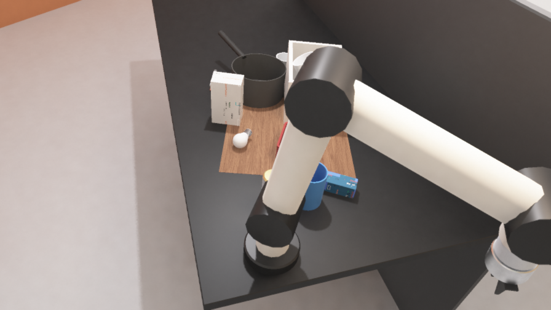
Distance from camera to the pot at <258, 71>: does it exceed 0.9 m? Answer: Yes.
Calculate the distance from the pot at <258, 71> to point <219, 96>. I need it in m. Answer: 0.33 m.
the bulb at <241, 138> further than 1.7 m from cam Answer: No.
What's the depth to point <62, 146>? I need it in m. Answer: 2.26 m.
